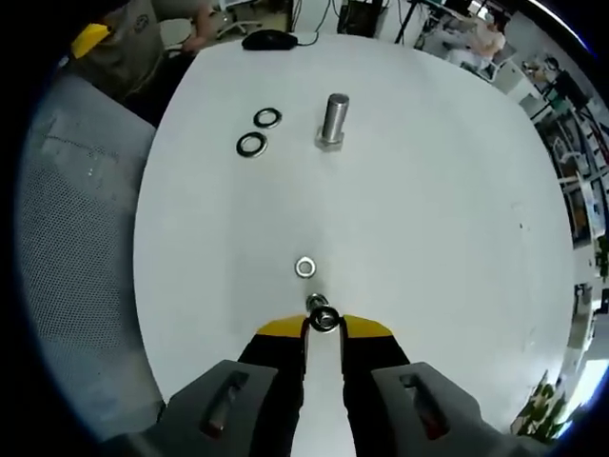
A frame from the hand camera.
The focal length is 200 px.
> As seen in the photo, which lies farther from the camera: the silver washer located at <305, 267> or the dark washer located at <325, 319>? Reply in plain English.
Of the silver washer located at <305, 267> and the dark washer located at <325, 319>, the one sitting further away is the silver washer.
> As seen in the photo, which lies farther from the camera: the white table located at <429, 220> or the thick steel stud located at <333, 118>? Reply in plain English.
Of the white table located at <429, 220> and the thick steel stud located at <333, 118>, the one sitting further away is the white table.
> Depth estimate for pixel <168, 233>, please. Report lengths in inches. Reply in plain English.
Along the camera's viewing axis, pixel <168, 233> is 6.8 inches out.
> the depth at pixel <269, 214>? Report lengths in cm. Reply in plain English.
The estimated depth of pixel <269, 214> from the camera is 18.8 centimeters.
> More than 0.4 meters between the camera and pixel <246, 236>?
No.
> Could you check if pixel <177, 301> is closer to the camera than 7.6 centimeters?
No.
